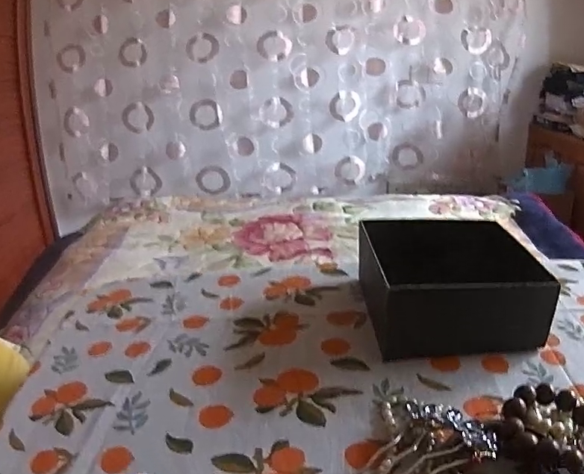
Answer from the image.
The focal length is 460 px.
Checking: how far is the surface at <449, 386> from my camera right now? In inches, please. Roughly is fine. 11 in
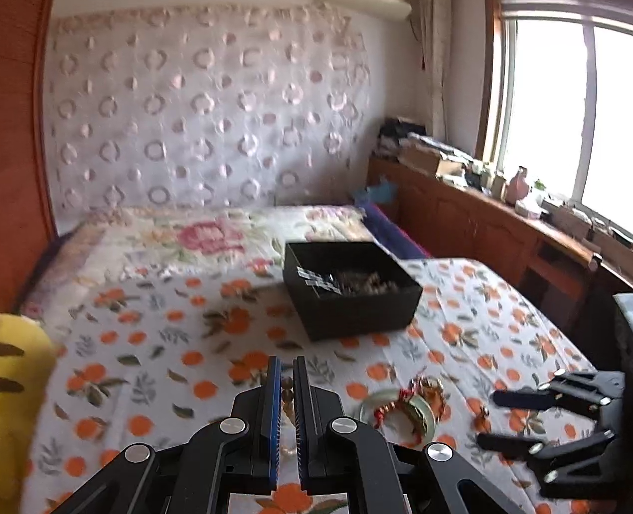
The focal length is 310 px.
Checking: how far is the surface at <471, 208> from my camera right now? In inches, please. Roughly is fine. 60 in
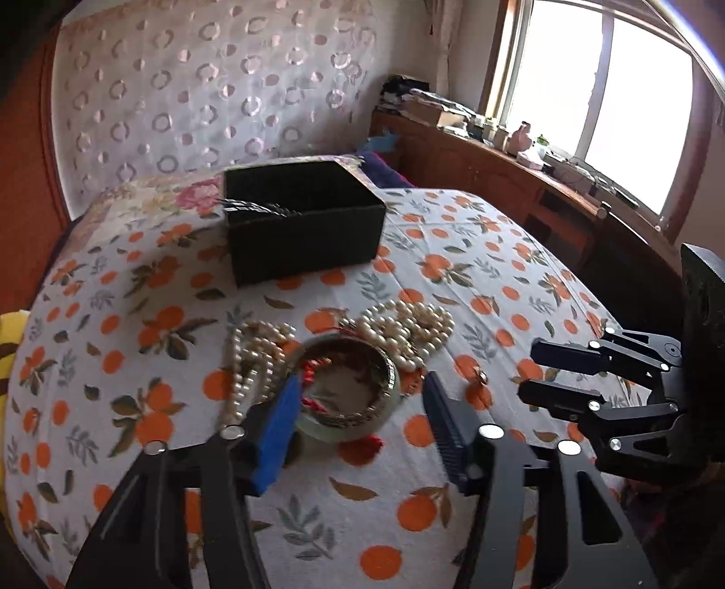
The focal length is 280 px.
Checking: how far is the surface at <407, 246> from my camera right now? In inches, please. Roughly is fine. 11 in
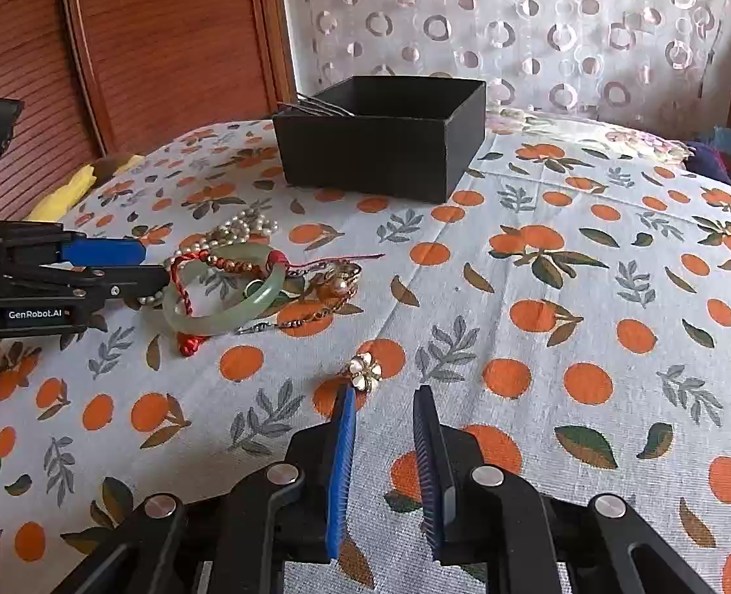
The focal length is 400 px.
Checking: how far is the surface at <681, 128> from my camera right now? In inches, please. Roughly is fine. 57 in
